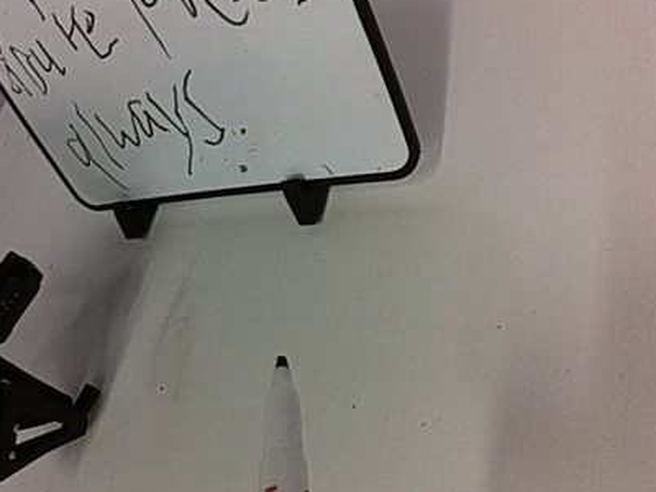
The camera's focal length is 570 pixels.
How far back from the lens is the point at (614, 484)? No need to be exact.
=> It's 21 centimetres away.
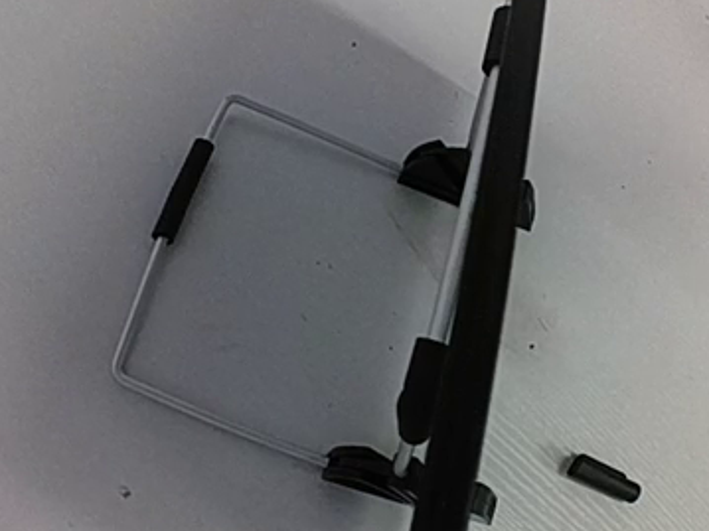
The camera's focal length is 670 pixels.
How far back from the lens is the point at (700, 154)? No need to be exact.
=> It's 45 centimetres away.
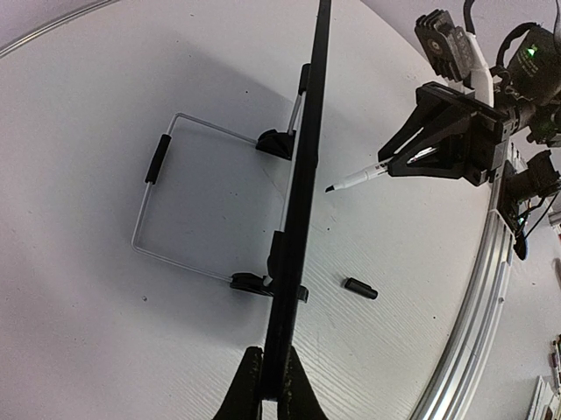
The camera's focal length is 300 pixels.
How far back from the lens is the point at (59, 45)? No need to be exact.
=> It's 29 centimetres away.
